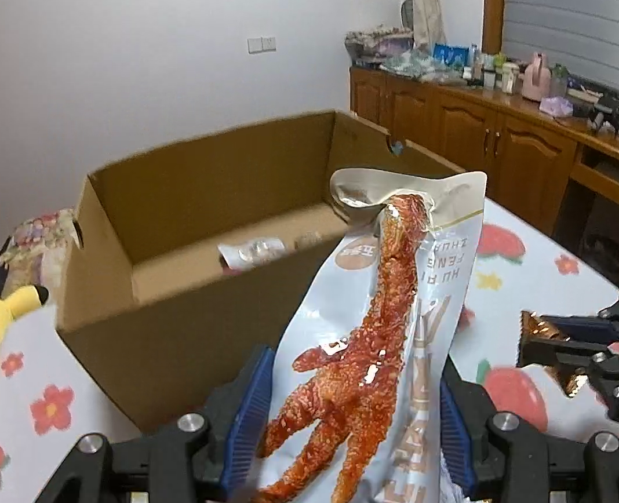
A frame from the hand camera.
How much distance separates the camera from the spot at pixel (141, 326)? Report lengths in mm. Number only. 171
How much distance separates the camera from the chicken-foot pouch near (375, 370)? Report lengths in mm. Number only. 103
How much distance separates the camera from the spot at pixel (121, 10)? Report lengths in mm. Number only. 1327
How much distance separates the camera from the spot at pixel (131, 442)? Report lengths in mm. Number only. 74
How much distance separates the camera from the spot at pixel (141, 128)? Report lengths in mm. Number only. 1746
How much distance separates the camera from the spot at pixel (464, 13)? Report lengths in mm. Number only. 1554
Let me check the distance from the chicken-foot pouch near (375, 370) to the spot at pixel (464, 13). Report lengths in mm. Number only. 2184
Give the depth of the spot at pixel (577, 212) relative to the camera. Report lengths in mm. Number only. 1197
